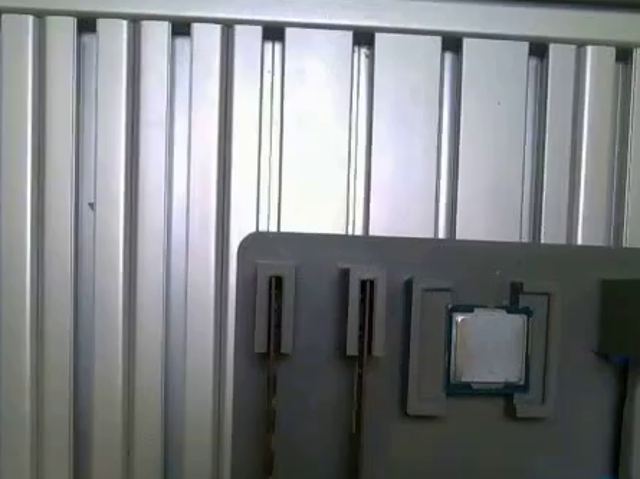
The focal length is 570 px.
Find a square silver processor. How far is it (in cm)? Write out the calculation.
Position in the image: (488, 353)
Opposite edges: (486, 388), (490, 309)
Span in the image = √((490 − 486)² + (388 − 309)²) = 79 px
Real span ≈ 3.3 cm
Distance = focal length × real span ÷ span in the image = 570 × 3.3 ÷ 79 = 23.8 cm
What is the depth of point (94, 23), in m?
0.242
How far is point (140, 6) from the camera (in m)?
0.240
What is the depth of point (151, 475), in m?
0.251
